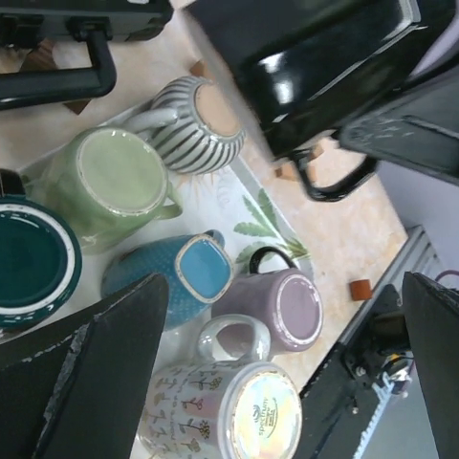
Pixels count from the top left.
Quick one: lateral offset from the jaws to the dark teal mug?
(A) 17.0cm right (B) 17.0cm left
(B)
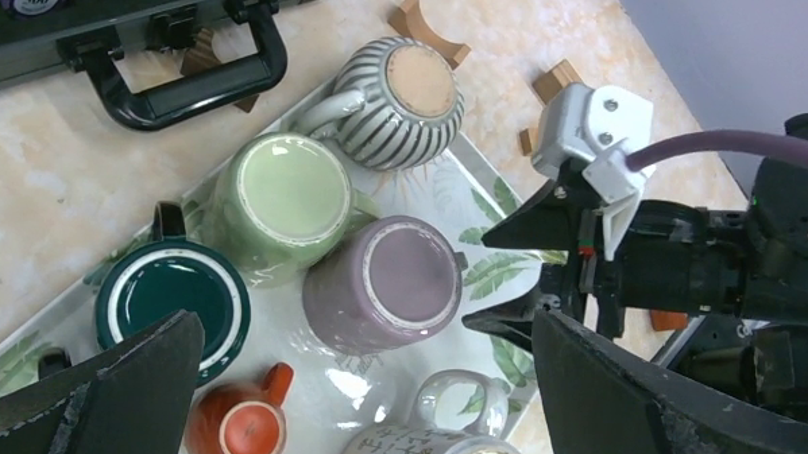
Quick one: lateral offset from the jaws to the purple mug?
1.7cm right.
